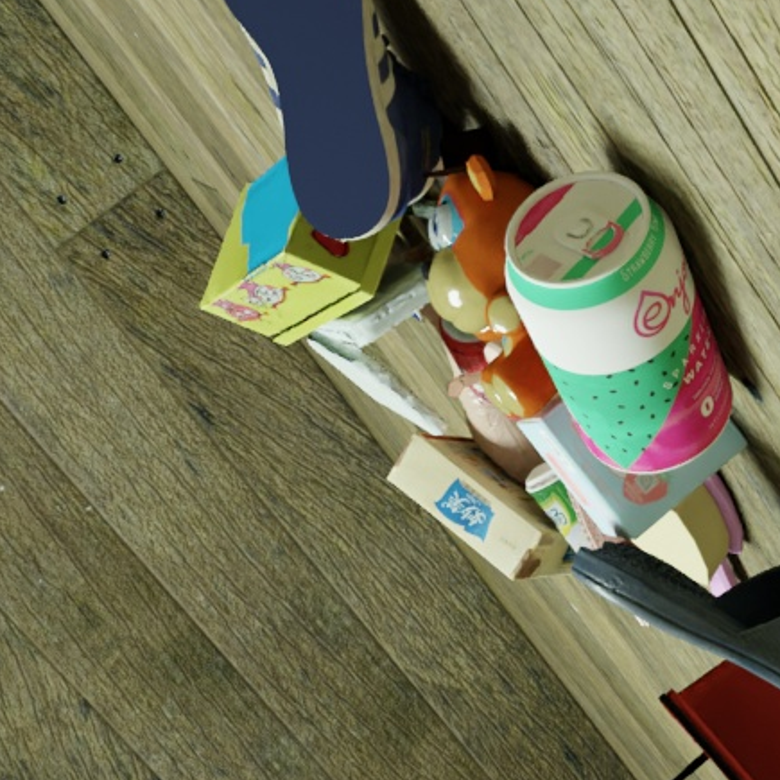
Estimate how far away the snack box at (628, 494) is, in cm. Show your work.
Edge pixels: (527, 440), (745, 440)
Real size ≈ 13.3 cm
Size in pixels = 745 - 527 = 218 px
Focal length ≈ 1650 px
Depth = focal length * real size / size in pixels = 1650 * 13.3 / 218 = 100.7 cm
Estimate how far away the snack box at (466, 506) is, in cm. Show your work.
Edge pixels: (407, 442), (565, 570)
Real size ≈ 18.7 cm
Size in pixels = sqrt((565 - 407)^2 + (570 - 442)^2) = 203 px
Depth = focal length * real size / size in pixels = 1650 * 18.7 / 203 = 152.0 cm
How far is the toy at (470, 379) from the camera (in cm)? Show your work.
Edge pixels: (439, 252), (512, 480)
Real size ≈ 21.3 cm
Size in pixels = sqrt((512 - 439)^2 + (480 - 252)^2) = 239 px
Depth = focal length * real size / size in pixels = 1650 * 21.3 / 239 = 147.1 cm
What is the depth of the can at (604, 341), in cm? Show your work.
Edge pixels: (551, 181), (690, 461)
Real size ≈ 16.4 cm
Size in pixels = sqrt((690 - 551)^2 + (461 - 181)^2) = 313 px
Depth = focal length * real size / size in pixels = 1650 * 16.4 / 313 = 86.5 cm
